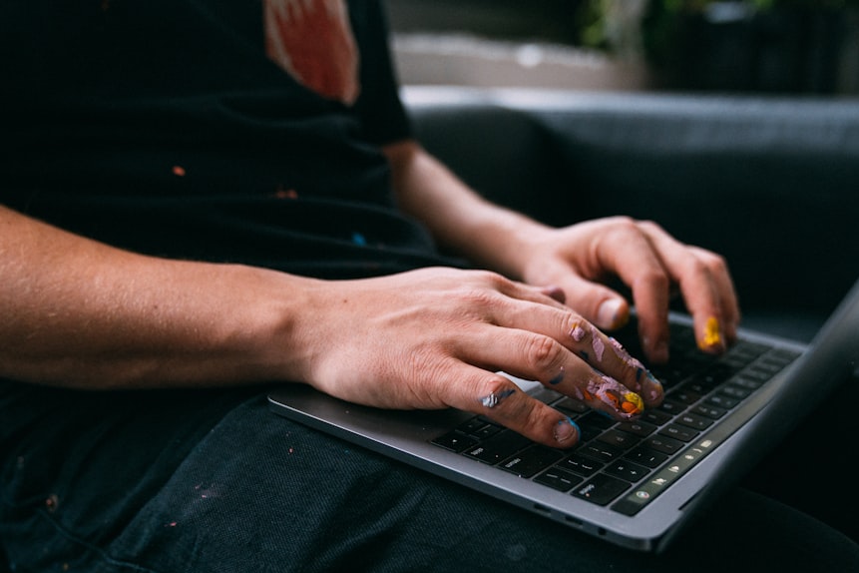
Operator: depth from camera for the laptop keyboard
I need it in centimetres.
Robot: approximately 61.2 cm
